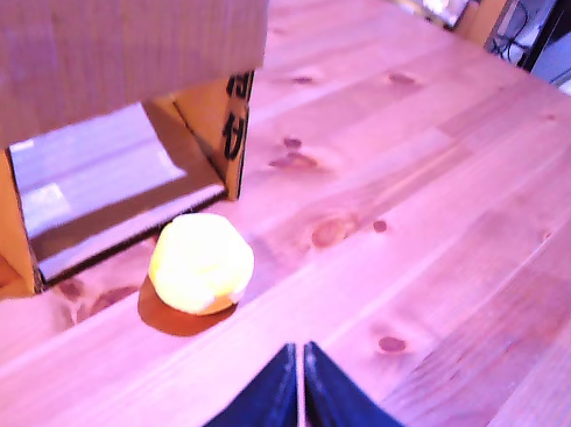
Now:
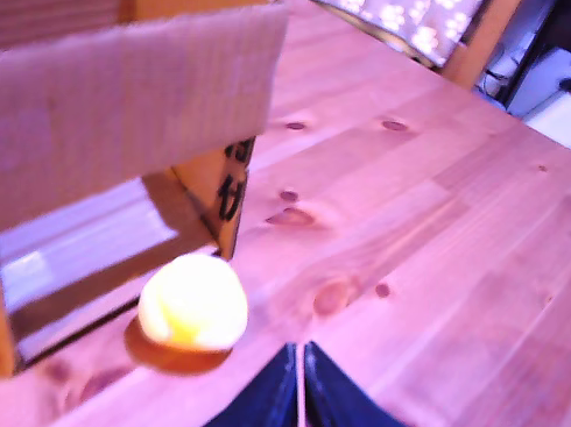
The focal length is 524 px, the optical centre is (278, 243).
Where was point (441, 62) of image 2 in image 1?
[452, 20]
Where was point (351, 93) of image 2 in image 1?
[359, 50]
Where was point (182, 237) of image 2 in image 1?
[189, 177]
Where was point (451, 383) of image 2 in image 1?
[443, 306]
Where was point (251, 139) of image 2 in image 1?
[249, 73]
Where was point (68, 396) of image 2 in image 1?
[80, 308]
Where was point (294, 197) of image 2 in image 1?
[297, 143]
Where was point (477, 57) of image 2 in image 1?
[489, 14]
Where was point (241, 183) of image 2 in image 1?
[243, 120]
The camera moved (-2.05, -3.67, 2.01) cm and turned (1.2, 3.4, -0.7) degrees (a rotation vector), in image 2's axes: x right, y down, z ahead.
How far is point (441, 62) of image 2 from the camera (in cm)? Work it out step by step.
In image 1: (452, 20)
Lens distortion: small
With the camera's turn undone = (452, 20) rotated by (-1.2, -3.4, 0.7) degrees = (419, 39)
Disparity in y = 39 - 62 = -23 px
Pixels from centre = 39 - 243 = -204 px
Depth = (focal length × move down - pixels from centre × move ahead) / disparity = (524 × (-3.67) - (-204) × 2.01) / (-23) = (-1923.08 - (-410.04)) / (-23) = -1513.04 / (-23) = 65.8 cm
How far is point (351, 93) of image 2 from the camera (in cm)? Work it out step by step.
In image 1: (359, 50)
Lens distortion: small
With the camera's turn undone = (359, 50) rotated by (-1.2, -3.4, 0.7) degrees = (329, 65)
Disparity in y = 65 - 93 = -28 px
Pixels from centre = 65 - 243 = -178 px
Depth = (focal length × move down - pixels from centre × move ahead) / disparity = (524 × (-3.67) - (-178) × 2.01) / (-28) = (-1923.08 - (-357.78)) / (-28) = -1565.3 / (-28) = 55.9 cm
